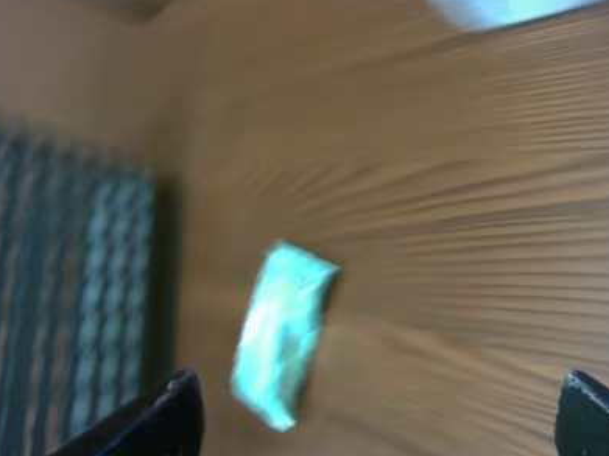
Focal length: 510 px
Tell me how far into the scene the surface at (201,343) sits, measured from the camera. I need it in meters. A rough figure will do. 0.56 m
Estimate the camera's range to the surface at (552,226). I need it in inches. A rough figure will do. 11 in
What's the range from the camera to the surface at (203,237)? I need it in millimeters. 589 mm
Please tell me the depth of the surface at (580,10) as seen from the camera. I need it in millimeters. 278 mm
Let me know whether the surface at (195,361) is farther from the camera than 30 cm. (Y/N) Y
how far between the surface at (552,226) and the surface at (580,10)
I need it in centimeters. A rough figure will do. 13 cm
